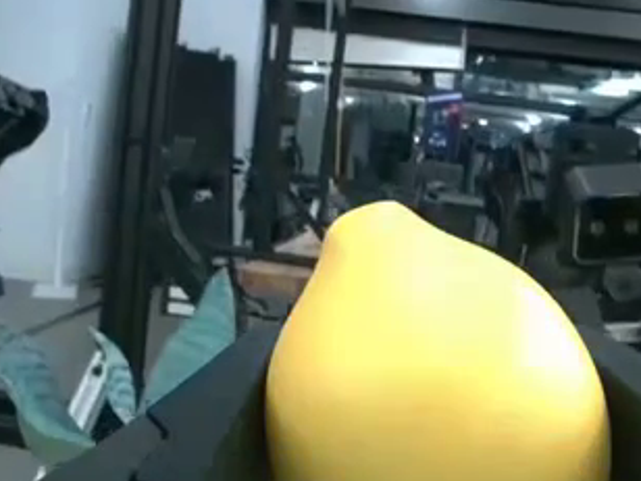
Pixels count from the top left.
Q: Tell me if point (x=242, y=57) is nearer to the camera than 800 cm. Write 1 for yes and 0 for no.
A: 1
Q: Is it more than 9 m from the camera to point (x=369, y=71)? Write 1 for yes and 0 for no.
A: 0
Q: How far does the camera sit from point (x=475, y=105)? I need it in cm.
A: Approximately 401.8 cm
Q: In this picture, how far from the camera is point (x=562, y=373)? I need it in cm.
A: Approximately 7.6 cm
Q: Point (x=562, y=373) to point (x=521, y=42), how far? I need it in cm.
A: Approximately 425.5 cm
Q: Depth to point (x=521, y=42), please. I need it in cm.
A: Approximately 398.0 cm
